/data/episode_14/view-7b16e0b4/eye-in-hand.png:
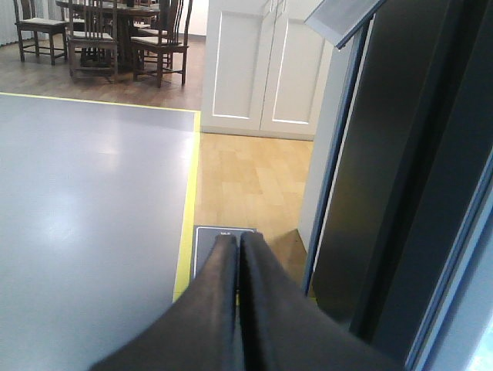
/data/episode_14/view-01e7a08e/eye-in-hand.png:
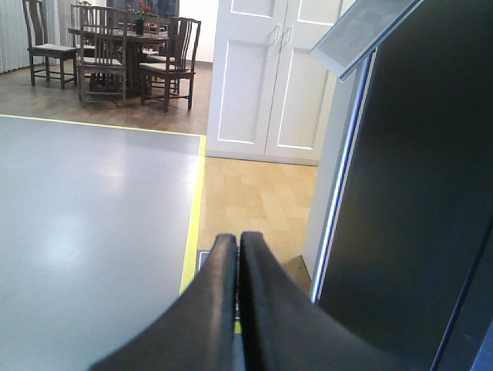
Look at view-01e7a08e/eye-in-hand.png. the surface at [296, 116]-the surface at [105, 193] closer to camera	The surface at [105, 193].
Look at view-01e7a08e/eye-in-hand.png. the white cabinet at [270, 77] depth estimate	2.72 metres.
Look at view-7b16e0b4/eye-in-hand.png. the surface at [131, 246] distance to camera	1.63 metres.
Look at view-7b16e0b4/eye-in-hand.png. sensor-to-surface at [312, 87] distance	2.82 metres.
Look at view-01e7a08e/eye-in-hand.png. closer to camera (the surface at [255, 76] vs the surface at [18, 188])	The surface at [18, 188].
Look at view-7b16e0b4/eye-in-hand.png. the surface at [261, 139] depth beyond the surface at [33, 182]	0.88 metres.
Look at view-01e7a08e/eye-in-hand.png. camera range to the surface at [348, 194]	0.97 metres.
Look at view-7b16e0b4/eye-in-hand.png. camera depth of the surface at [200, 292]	0.08 metres.
